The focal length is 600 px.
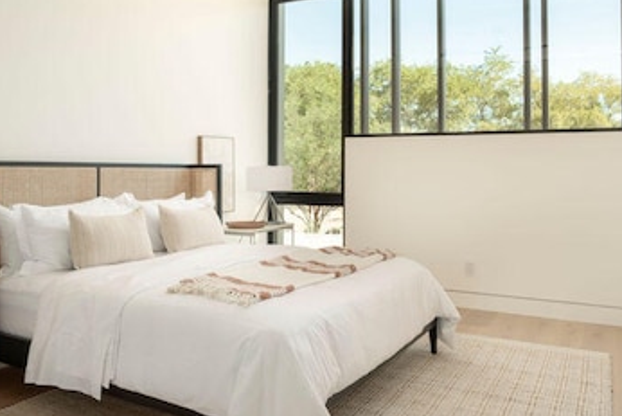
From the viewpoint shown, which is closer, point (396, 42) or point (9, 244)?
point (9, 244)

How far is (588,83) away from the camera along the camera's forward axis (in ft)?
16.2

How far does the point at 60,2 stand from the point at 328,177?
3034 millimetres

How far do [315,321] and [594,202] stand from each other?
3.16m

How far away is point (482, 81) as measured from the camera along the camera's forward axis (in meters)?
5.28

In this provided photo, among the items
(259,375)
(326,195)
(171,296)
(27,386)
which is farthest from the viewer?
(326,195)

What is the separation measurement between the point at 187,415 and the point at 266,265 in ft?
4.05

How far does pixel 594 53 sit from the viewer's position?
4.90m

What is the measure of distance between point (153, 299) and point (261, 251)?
143 centimetres

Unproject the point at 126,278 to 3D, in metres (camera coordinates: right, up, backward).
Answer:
(-0.94, -0.35, -3.02)

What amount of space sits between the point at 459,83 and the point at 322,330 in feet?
11.4

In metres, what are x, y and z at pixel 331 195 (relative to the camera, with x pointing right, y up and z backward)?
(0.19, 0.13, -5.98)

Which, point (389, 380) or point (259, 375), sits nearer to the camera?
point (259, 375)

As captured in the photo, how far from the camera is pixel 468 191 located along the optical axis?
205 inches

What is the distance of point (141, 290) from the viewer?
2.78 m

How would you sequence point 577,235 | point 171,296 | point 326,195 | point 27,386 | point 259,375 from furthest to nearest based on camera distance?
point 326,195
point 577,235
point 27,386
point 171,296
point 259,375

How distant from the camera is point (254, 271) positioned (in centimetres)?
340

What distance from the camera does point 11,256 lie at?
3.32 m

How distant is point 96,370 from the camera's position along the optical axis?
2673 mm

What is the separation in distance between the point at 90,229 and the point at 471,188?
320 cm

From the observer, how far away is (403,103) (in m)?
5.61

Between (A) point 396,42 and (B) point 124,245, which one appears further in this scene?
(A) point 396,42

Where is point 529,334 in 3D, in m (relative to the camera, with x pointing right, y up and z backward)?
(1.55, -0.89, -4.51)
